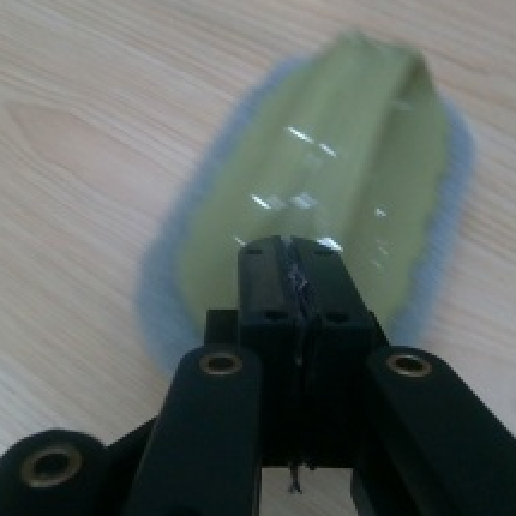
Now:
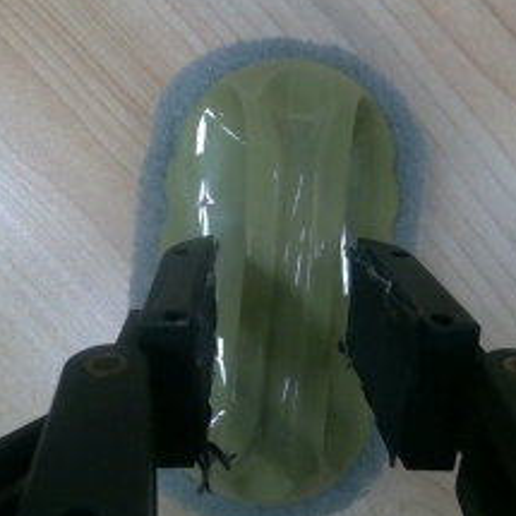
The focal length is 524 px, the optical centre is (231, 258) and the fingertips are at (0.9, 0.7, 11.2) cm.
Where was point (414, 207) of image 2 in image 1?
[454, 177]
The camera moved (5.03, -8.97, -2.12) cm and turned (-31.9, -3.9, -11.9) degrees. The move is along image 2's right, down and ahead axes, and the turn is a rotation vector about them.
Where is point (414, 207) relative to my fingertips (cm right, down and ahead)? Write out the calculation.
Match in image 1: (454, 177)
Lens distortion: small
Corrected for the turn = (454, 177) rotated by (31.9, 3.9, 11.9) degrees = (618, -123)
Parallax in y = -123 − 207 = -330 px
Pixels from centre = -123 − 258 = -381 px
Depth = (focal length × move down − pixels from centre × move ahead) ÷ parallax = (524 × (-8.97) − (-381) × (-2.12)) ÷ (-330) = (-4700.28 − 807.72) ÷ (-330) = -5508 ÷ (-330) = 16.7 cm
Right of the camera = (x − centre x) × depth ÷ focal length = (414 − 231) × 16.7 ÷ 524 = 5.8 cm
Down from the camera = (y − centre y) × depth ÷ focal length = (207 − 258) × 16.7 ÷ 524 = -1.6 cm
From the fingertips = (right, down, depth) − fingertips = (5.8, -1.6, 16.7) − (0.9, 0.7, 11.2) = (4.9, -2.3, 5.5) cm
Between the fingers? no
